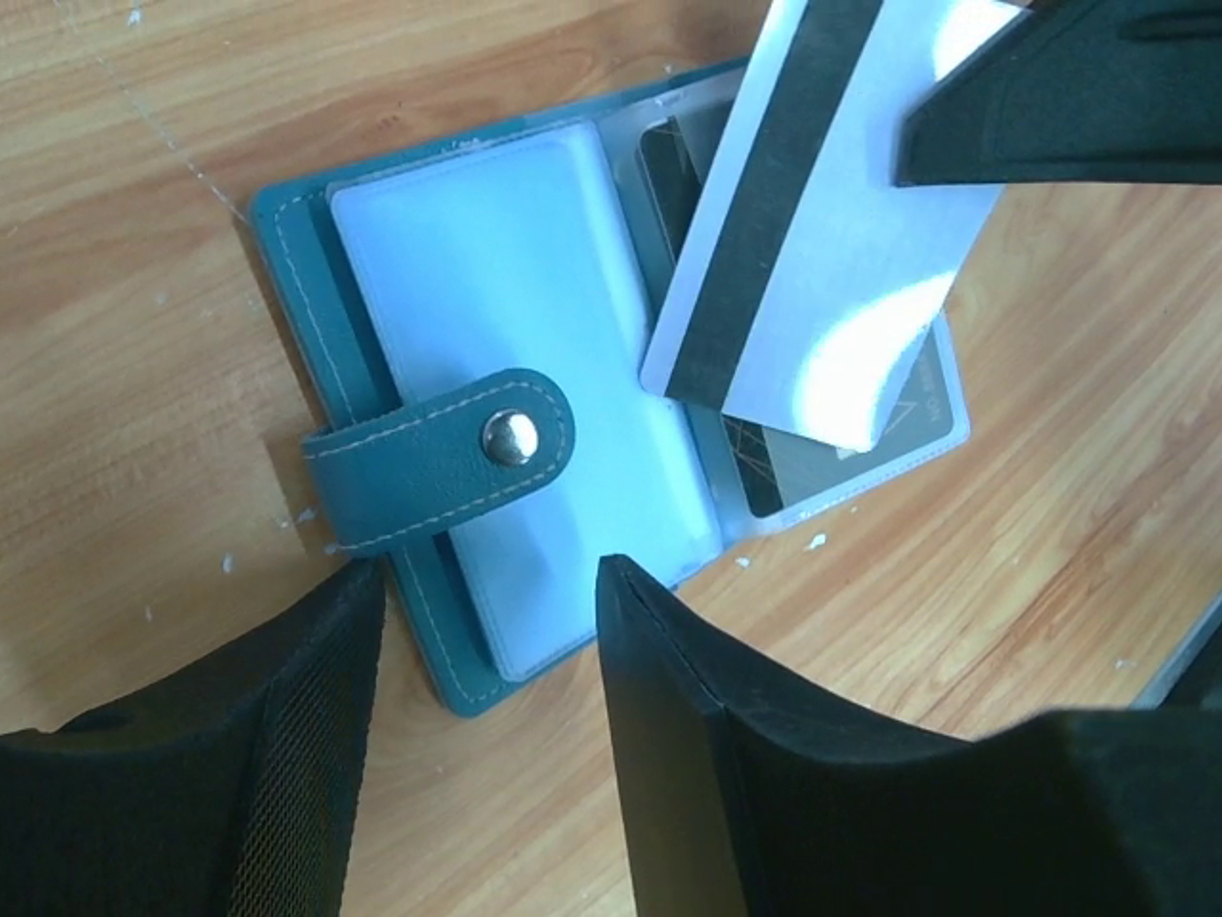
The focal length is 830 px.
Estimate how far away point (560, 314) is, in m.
0.16
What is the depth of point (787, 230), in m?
0.16
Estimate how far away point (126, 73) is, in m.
0.13
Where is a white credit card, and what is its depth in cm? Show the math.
Location: (825, 253)
Edges: (716, 157), (970, 247)
Size in pixels = sqrt((970 - 716)^2 + (247 - 157)^2) = 269 px
Actual size ≈ 5.3 cm
Depth = focal length * actual size / size in pixels = 830 * 5.3 / 269 = 16.4 cm
